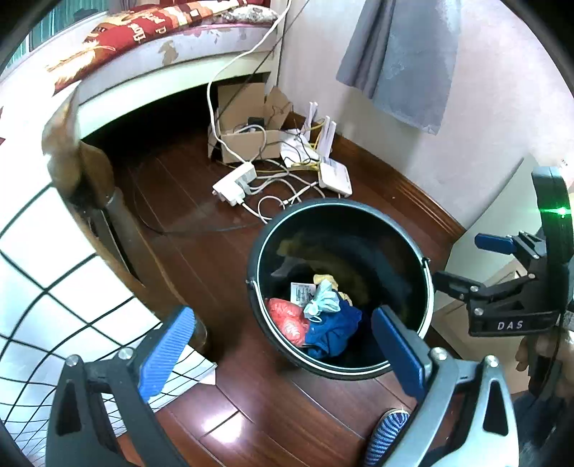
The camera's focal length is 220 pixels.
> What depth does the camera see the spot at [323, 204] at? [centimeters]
roughly 29.9 cm
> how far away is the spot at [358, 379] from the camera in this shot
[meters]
roughly 0.179 m
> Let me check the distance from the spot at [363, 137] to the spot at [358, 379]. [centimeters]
roughly 76.7 cm
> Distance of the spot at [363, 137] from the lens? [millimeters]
roughly 691 mm
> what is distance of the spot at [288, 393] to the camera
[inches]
roughly 14.5 in
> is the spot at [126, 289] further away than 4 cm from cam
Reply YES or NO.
YES
